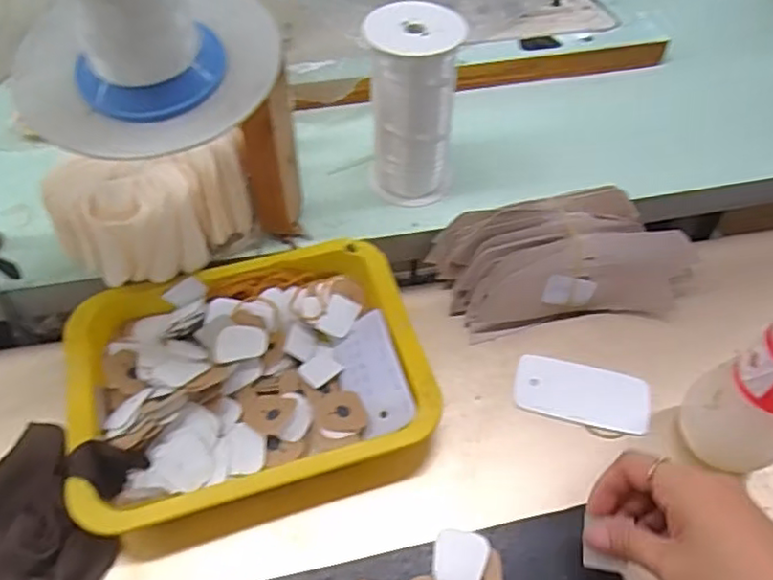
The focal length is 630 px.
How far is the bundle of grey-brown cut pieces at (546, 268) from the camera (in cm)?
54.6
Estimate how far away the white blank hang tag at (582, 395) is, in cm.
49.6
